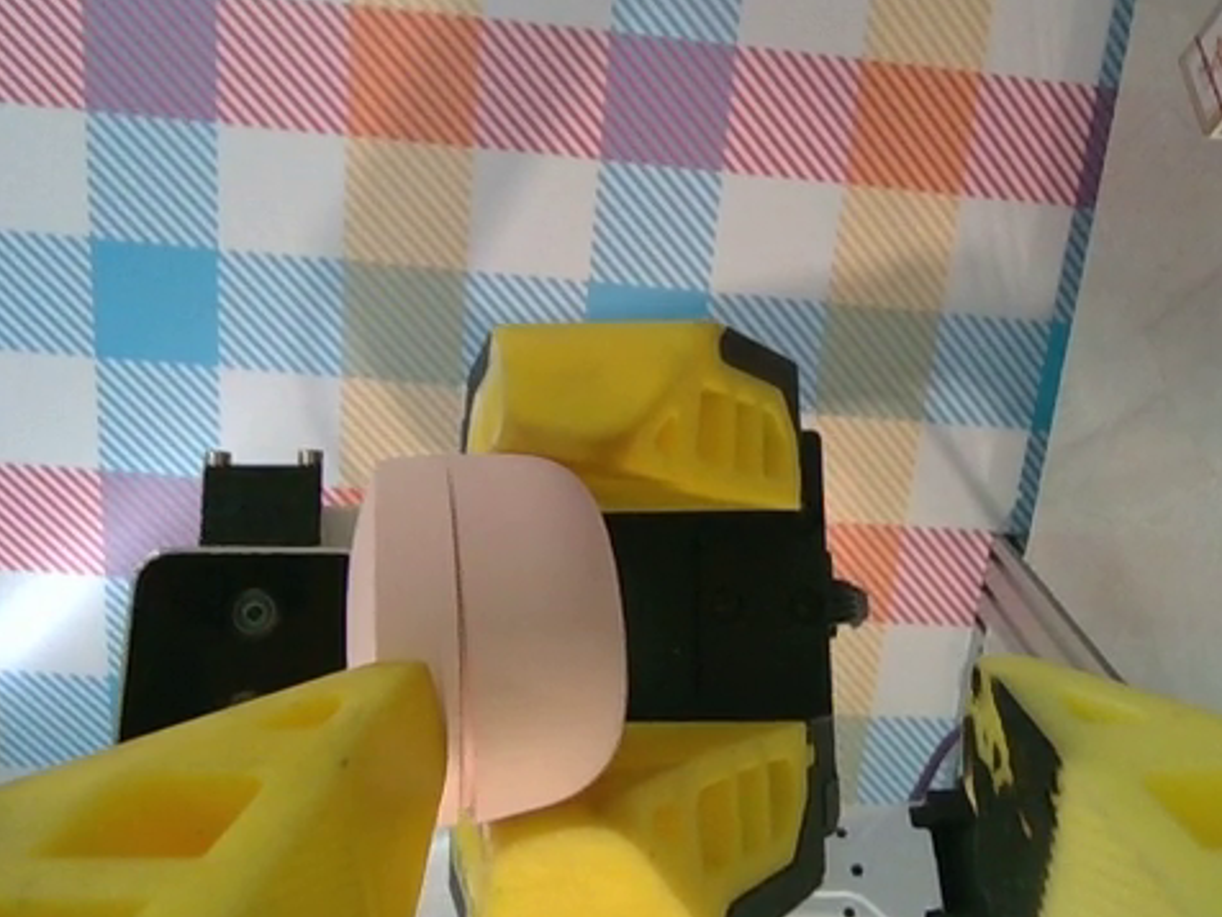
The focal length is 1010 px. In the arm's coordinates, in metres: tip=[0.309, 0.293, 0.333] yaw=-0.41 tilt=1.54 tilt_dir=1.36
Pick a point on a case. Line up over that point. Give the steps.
Case: pixel (501, 646)
Spot straight below the gripper: (697, 707)
Offset right in the picture ~ -0.001 m
Offset up in the picture ~ 0.006 m
Picture right, in the arm's axes = (cos(yaw), sin(yaw)) = (cos(-0.41), sin(-0.41)) = (0.917, -0.399)
Picture up, in the arm's axes = (-sin(yaw), cos(yaw)) = (0.399, 0.917)
Move = offset right * picture right + offset up * picture up = -0.001 * (0.917, -0.399) + 0.006 * (0.399, 0.917) = (0.001, 0.006) m
New position = tip + move = (0.309, 0.293) + (0.001, 0.006) = (0.310, 0.299) m
Length of the move = sqrt(0.001**2 + 0.006**2) = 0.006 m
Lined up to begin with (within 0.02 m)? 0.006 < 0.02, so yes
